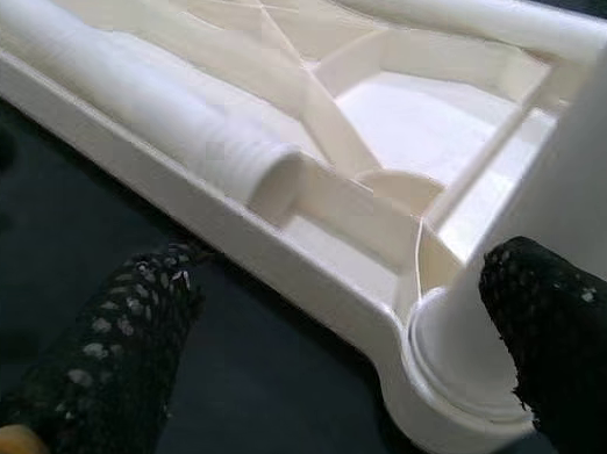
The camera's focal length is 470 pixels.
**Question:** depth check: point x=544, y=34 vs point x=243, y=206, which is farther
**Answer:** Point x=544, y=34.

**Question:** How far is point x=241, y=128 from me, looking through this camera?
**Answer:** Roughly 0.194 m.

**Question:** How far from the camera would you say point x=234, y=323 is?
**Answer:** Roughly 0.182 m.

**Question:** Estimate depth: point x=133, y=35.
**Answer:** Roughly 0.309 m.

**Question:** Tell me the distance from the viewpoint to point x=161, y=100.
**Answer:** Roughly 0.204 m.

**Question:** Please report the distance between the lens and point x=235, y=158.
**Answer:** Roughly 0.188 m.

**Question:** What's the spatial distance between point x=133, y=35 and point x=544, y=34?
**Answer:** Roughly 0.268 m.

